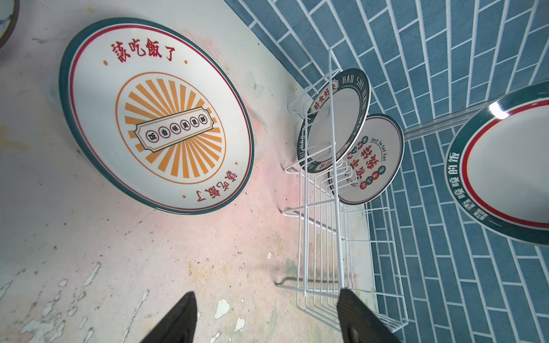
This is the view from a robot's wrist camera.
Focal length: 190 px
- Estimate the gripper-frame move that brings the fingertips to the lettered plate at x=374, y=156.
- right: 247 mm, down: 48 mm, forward: 352 mm
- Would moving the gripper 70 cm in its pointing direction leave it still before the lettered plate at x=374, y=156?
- no
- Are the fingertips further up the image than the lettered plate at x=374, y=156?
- no
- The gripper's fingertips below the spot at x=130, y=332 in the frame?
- no
